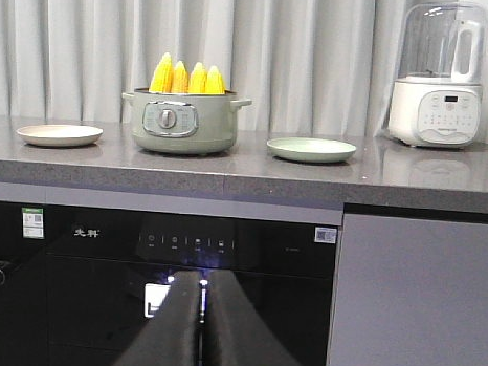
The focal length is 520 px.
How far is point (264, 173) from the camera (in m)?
1.000
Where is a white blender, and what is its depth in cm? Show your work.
Position in the image: (437, 97)
Edges: (432, 145), (444, 3)
Size in pixels = sqrt((444 - 432)^2 + (145 - 3)^2) = 143 px
Real size: about 35.7 cm
Depth = focal length * real size / size in pixels = 520 * 35.7 / 143 = 129.8 cm
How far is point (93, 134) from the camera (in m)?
1.208
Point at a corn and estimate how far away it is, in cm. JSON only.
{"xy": [180, 78], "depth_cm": 125.2}
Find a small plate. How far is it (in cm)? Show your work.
Position in the image: (329, 153)
Edges: (270, 149), (355, 149)
Size in pixels = 355 - 270 = 85 px
Real size: about 18.2 cm
Depth = focal length * real size / size in pixels = 520 * 18.2 / 85 = 111.3 cm
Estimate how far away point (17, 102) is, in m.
1.698
